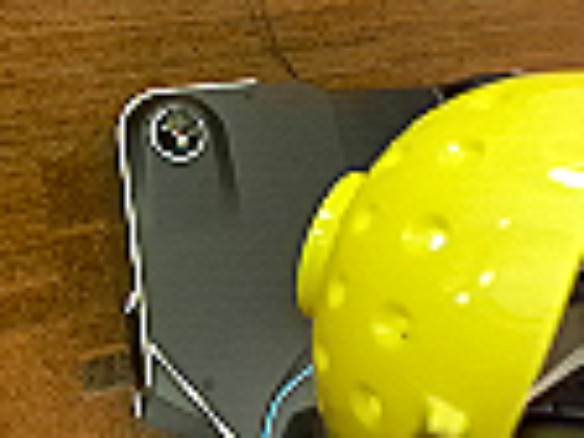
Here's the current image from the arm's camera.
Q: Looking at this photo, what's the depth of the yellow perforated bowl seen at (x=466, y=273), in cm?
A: 7.7 cm.
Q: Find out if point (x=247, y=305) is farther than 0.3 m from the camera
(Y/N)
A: Y.
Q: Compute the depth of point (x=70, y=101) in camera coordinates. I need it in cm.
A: 71.4 cm.
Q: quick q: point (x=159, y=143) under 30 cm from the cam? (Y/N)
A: N.
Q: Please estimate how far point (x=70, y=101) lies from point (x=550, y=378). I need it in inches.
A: 28.0 in.
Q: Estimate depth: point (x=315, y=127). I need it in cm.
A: 52.5 cm.
